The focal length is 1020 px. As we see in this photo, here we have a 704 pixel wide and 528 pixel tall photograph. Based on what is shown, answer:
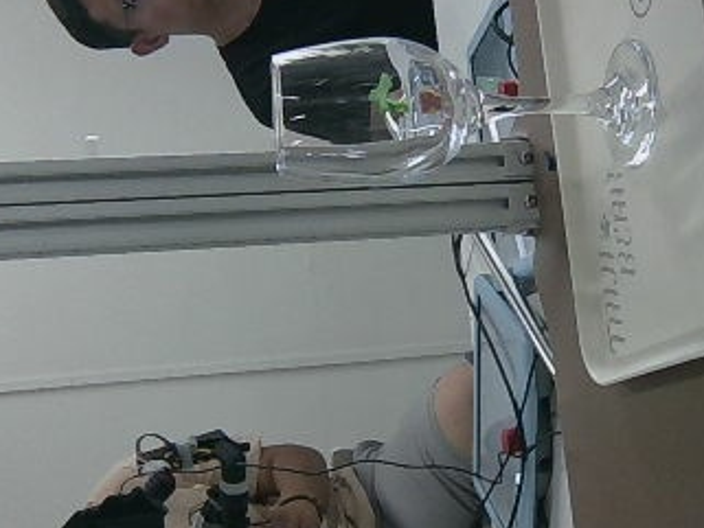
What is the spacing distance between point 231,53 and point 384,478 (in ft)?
2.544

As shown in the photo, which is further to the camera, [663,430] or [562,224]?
[562,224]

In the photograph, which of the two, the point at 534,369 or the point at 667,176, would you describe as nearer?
the point at 667,176

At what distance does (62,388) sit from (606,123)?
220.3 centimetres

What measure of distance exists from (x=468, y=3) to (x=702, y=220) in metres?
0.897

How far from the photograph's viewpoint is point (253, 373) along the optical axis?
261.3cm

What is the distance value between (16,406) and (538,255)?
2057 millimetres

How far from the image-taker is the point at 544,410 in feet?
3.462

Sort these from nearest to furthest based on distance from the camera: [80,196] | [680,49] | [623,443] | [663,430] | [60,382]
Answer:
[680,49]
[663,430]
[623,443]
[80,196]
[60,382]

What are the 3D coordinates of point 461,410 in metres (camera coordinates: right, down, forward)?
(0.154, 0.208, 1.428)

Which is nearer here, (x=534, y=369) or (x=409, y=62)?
(x=409, y=62)

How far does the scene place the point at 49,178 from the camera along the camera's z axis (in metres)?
0.696

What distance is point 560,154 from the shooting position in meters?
0.646

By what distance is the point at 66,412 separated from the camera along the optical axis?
2.548 meters

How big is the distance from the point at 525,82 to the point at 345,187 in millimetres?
163

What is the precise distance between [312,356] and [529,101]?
2114 mm

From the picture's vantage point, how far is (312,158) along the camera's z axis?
20.56 inches

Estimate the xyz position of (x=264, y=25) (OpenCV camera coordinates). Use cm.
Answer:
(-14.6, -40.4, 177.0)

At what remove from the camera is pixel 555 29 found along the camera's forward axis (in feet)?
2.172

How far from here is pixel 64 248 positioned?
27.40 inches

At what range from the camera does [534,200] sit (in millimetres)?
725

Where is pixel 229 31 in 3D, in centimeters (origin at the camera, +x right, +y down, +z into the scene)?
(-20.6, -39.6, 179.3)

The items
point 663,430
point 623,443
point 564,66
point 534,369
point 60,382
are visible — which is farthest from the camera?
point 60,382
